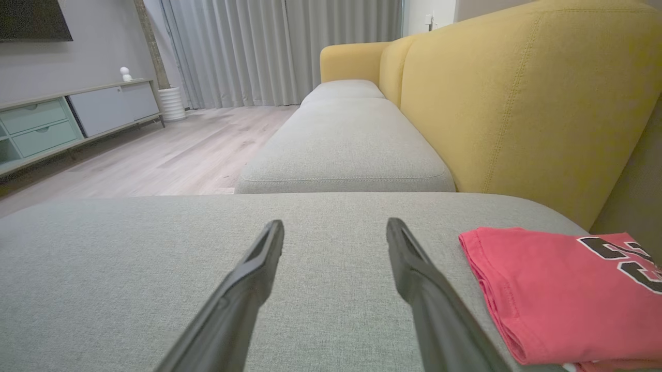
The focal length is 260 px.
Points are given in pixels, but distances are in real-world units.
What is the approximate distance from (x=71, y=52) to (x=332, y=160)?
284.1 cm

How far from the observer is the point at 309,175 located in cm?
62.0

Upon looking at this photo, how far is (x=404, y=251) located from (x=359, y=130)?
2.547 ft

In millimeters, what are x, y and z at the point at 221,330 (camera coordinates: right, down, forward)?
(-26, 30, 61)

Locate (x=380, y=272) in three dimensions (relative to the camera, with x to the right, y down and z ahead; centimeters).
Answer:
(5.3, 7.1, 27.6)

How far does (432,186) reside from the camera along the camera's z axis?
0.605 metres

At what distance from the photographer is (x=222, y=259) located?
30.1 centimetres

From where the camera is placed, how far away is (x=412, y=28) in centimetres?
237.9

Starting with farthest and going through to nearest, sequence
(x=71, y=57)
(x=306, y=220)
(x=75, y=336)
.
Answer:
(x=71, y=57) > (x=306, y=220) > (x=75, y=336)

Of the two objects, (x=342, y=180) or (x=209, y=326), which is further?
(x=342, y=180)

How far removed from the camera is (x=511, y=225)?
356 mm

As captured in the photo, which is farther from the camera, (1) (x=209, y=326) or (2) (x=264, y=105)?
(2) (x=264, y=105)

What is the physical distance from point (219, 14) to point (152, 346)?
154.43 inches

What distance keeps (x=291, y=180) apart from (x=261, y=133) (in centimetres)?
181.1

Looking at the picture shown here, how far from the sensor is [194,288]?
0.266 m

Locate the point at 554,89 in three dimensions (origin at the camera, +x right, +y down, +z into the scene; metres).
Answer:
(0.395, -0.210, 0.436)

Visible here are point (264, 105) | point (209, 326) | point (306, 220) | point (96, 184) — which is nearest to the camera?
point (209, 326)

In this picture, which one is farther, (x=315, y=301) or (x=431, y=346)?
(x=315, y=301)

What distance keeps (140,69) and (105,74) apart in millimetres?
434

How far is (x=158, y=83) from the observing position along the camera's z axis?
2.796 m

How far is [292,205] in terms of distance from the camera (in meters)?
0.419

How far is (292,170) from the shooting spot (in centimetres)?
63.3

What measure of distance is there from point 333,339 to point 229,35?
12.765 ft
